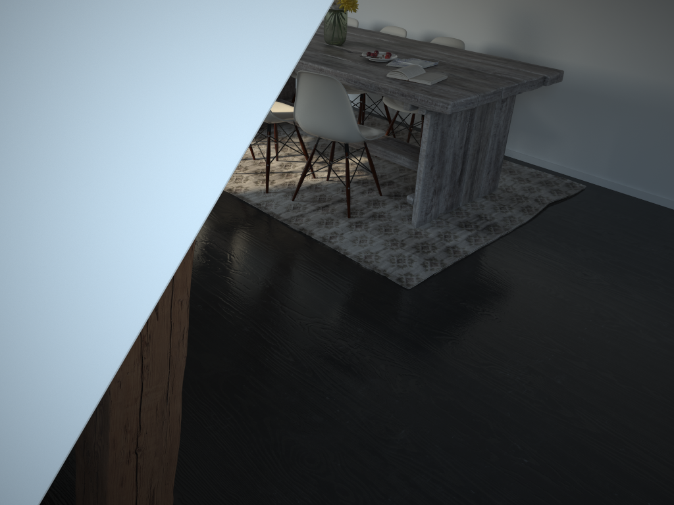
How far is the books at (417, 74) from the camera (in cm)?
299.4
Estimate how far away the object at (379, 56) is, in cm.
334.4
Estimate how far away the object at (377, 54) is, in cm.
335.3
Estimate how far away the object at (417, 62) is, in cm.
329.3
